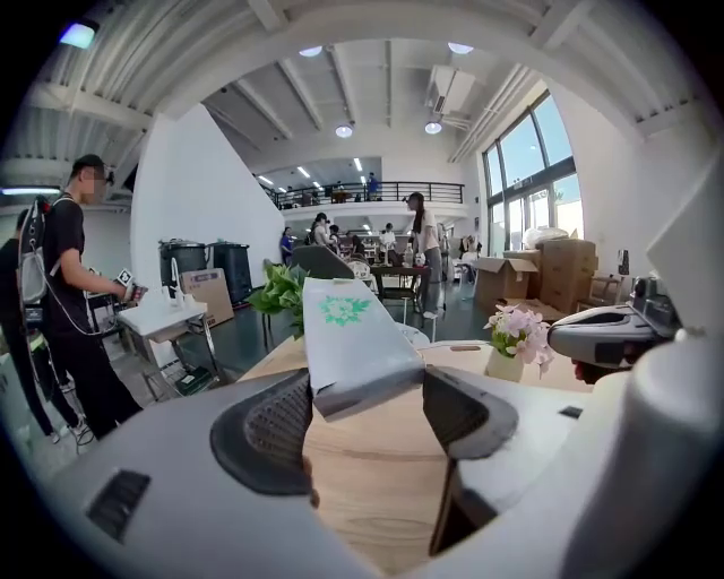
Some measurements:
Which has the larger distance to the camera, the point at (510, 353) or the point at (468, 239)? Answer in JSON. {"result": "point at (468, 239)"}
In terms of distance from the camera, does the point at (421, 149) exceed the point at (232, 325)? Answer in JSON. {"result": true}
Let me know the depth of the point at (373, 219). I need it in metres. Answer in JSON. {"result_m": 6.29}
